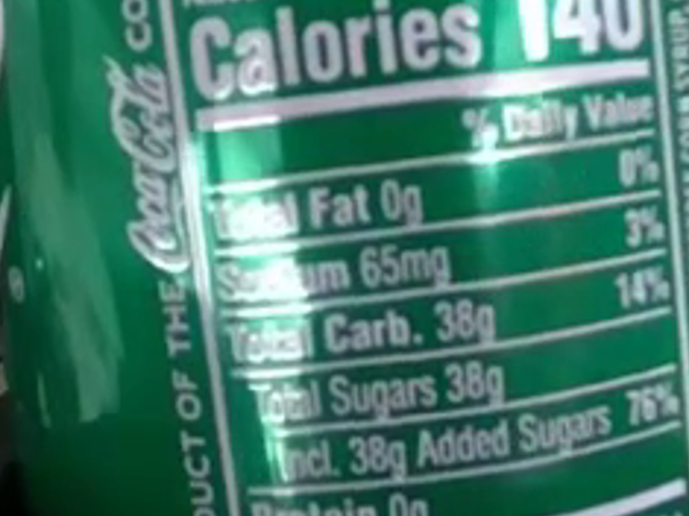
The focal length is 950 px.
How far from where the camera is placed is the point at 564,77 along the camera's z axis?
6.2 cm

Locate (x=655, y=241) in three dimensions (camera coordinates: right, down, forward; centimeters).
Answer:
(2.1, -0.1, 6.5)

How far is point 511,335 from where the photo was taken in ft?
0.202

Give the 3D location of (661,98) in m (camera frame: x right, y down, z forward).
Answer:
(0.022, -0.011, 0.066)

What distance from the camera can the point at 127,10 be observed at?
0.201 feet

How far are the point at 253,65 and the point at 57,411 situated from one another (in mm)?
30

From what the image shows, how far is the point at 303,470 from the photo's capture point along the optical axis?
6.2 centimetres

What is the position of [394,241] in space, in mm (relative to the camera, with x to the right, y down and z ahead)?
(3, -1, 60)

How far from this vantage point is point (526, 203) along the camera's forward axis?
6.1cm

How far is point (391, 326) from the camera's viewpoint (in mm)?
61

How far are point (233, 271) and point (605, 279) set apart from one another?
24 millimetres

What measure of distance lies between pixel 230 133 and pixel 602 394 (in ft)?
0.098

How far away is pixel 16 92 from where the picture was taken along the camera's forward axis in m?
0.067

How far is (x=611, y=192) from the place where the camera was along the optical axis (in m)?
0.063

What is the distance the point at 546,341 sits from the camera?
0.203ft
